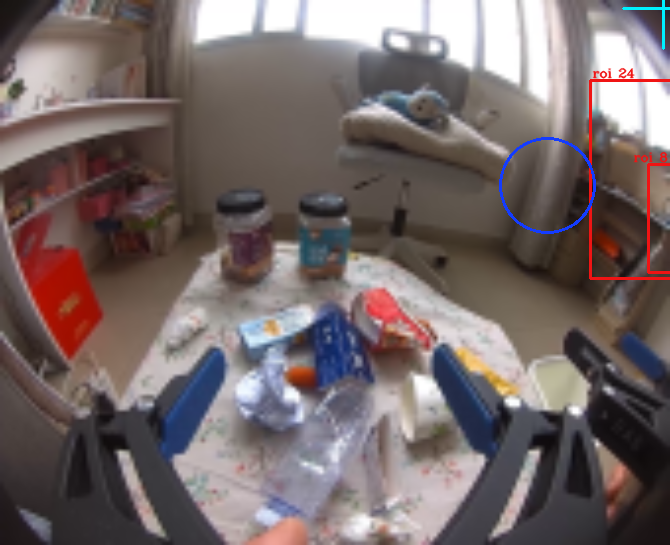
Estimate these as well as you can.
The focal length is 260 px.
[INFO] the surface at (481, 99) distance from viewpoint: 99.0cm
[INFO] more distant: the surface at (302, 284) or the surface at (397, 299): the surface at (302, 284)
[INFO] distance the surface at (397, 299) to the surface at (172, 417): 40.2cm
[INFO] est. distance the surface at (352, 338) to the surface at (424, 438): 16.1cm
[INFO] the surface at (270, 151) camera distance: 118.0cm
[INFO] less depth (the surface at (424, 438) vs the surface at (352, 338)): the surface at (424, 438)
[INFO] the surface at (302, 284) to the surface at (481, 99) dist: 142.0cm
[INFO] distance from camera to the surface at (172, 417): 6.2cm
